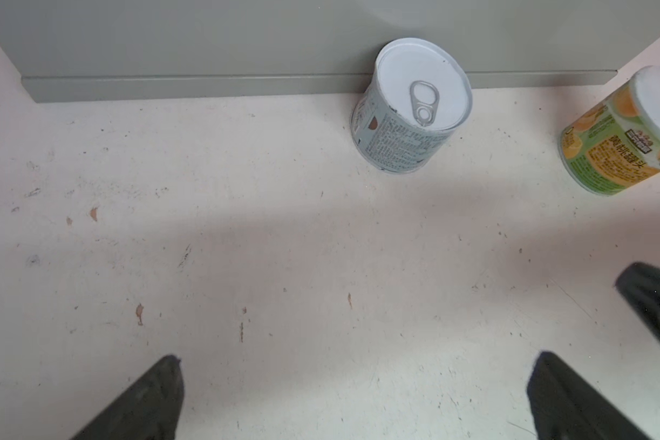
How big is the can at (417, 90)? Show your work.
Physical size ≈ 9.4 cm
Opposite edges: (360, 152), (450, 56)
Apparent size = √((450 - 360)² + (152 - 56)²) = 132 px
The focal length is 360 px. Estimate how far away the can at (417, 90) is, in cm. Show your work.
Distance from the camera = focal length × physical size / apparent size = 360 × 9.4 / 132 = 25.6 cm
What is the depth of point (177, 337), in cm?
20.4
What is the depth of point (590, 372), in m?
0.264
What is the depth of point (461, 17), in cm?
26.6
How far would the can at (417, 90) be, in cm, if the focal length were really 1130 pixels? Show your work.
Distance from the camera = focal length × physical size / apparent size = 1130 × 9.4 / 132 = 80.5 cm
